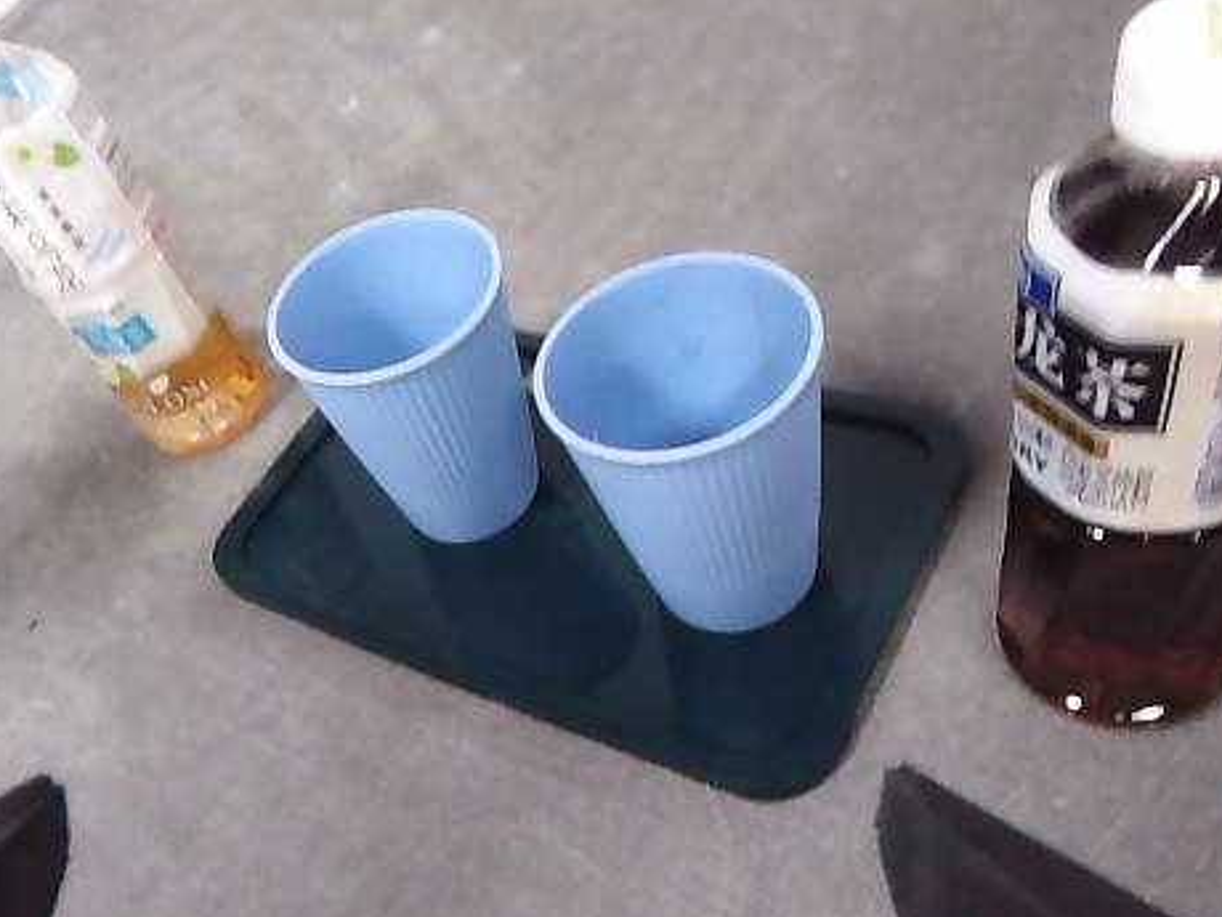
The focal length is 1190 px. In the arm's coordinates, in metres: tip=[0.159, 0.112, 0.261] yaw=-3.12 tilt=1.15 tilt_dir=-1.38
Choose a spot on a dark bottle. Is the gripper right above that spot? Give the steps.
Dark bottle: at (1156, 338)
Going straight down, the gripper lands: below the image
Error right in the image ≈ 0.112 m
Error up in the image ≈ 0.125 m
Image right, in the arm's axes = (cos(yaw), sin(yaw)) = (cos(-3.12), sin(-3.12)) = (-1.000, -0.022)
Image up, in the arm's axes = (-sin(yaw), cos(yaw)) = (0.022, -1.000)
Move = error right · image right + error up · image up = 0.112 · (-1.000, -0.022) + 0.125 · (0.022, -1.000) = (-0.109, -0.127) m
Target = tip + move = (0.159, 0.112) + (-0.109, -0.127) = (0.050, -0.015) m
Distance to move = √((-0.109)² + (-0.127)²) = 0.167 m
Lined up (within 0.02 m)? 0.167 ≥ 0.02, so no
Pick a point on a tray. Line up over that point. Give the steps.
Tray: at (537, 617)
Going straight down, the gripper lands: below the image
Error right in the image ≈ -0.058 m
Error up in the image ≈ 0.208 m
Image right, in the arm's axes = (cos(yaw), sin(yaw)) = (cos(-3.12), sin(-3.12)) = (-1.000, -0.022)
Image up, in the arm's axes = (-sin(yaw), cos(yaw)) = (0.022, -1.000)
Move = error right · image right + error up · image up = -0.058 · (-1.000, -0.022) + 0.208 · (0.022, -1.000) = (0.063, -0.207) m
Target = tip + move = (0.159, 0.112) + (0.063, -0.207) = (0.222, -0.095) m
Distance to move = √(0.063² + (-0.207)²) = 0.216 m
Already lined up (within 0.02 m)? 0.216 ≥ 0.02, so no
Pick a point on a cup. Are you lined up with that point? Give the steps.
Cup: at (678, 392)
Going straight down, the gripper lands: below the image
Error right in the image ≈ 0.011 m
Error up in the image ≈ 0.242 m
Image right, in the arm's axes = (cos(yaw), sin(yaw)) = (cos(-3.12), sin(-3.12)) = (-1.000, -0.022)
Image up, in the arm's axes = (-sin(yaw), cos(yaw)) = (0.022, -1.000)
Move = error right · image right + error up · image up = 0.011 · (-1.000, -0.022) + 0.242 · (0.022, -1.000) = (-0.006, -0.242) m
Target = tip + move = (0.159, 0.112) + (-0.006, -0.242) = (0.153, -0.130) m
Distance to move = √((-0.006)² + (-0.242)²) = 0.242 m
Lined up (within 0.02 m)? 0.242 ≥ 0.02, so no
